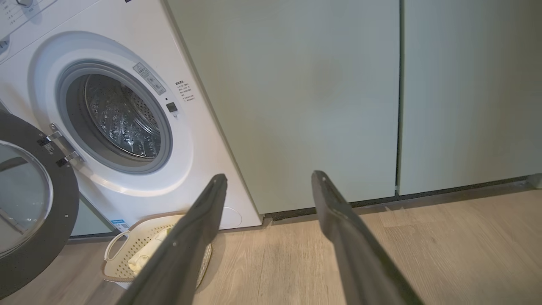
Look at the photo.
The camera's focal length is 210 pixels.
<question>Can you tell how far the washing machine at 126,177 is from the camera?</question>
<answer>0.679 meters.</answer>
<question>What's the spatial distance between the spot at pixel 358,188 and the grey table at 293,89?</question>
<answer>No grey table in this image.</answer>
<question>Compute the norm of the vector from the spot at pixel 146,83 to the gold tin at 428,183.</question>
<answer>Not in view.</answer>
